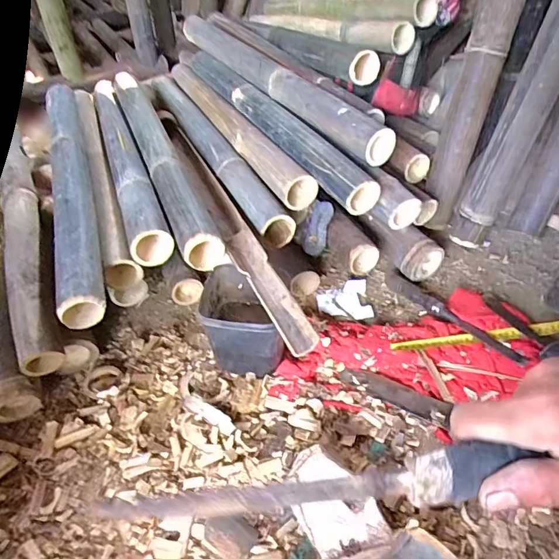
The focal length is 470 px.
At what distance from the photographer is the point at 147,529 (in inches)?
20.13

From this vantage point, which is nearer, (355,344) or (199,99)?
(355,344)

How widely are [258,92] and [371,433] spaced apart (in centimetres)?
62.1

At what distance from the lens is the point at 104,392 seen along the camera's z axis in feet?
2.06

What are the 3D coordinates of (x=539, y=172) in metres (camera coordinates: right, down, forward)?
(0.445, -0.183, 0.797)

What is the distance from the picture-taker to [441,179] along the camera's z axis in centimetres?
81.3

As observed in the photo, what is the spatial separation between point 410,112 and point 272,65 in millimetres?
285

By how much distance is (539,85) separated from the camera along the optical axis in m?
0.66

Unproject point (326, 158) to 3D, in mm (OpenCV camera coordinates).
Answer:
(68, -175, 671)

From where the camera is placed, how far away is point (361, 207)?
0.65 meters

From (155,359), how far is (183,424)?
0.13 metres

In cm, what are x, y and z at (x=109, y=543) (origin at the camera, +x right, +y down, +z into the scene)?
(-18.4, 28.6, 50.5)

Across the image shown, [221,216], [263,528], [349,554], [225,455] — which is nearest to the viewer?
[349,554]

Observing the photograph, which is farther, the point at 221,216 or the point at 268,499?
the point at 221,216

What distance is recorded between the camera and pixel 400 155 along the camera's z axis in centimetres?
78.0

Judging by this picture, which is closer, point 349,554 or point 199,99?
point 349,554

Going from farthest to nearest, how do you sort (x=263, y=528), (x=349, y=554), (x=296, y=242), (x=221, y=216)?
(x=296, y=242) → (x=221, y=216) → (x=263, y=528) → (x=349, y=554)

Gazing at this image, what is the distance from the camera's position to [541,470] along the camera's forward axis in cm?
25.1

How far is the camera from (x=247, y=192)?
2.355 ft

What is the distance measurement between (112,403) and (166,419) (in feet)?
0.25

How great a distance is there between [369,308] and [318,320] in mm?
88

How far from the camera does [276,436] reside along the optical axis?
0.58 m

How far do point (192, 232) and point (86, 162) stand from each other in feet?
1.08
